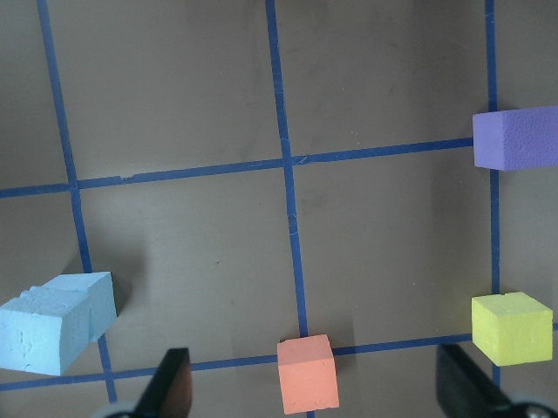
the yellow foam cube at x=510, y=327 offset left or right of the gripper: right 0.234 m
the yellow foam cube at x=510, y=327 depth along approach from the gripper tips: 0.265 m
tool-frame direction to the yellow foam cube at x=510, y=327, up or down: down
